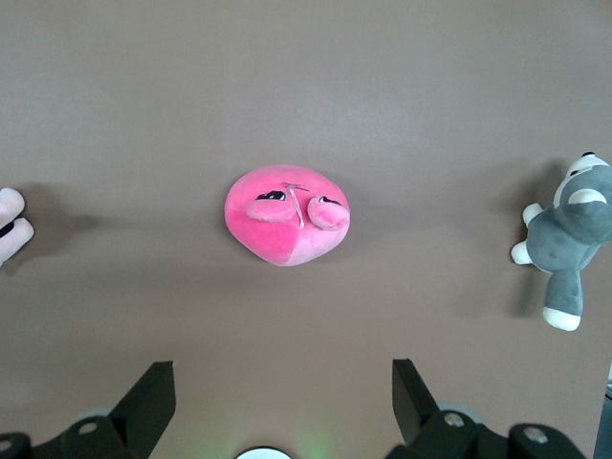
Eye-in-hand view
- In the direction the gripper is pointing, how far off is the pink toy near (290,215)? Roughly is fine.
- Still 0.29 m.
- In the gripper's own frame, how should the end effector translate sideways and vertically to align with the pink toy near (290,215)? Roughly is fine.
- Go 0.01 m to the left and 0.04 m up.
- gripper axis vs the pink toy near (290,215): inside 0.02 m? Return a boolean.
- false
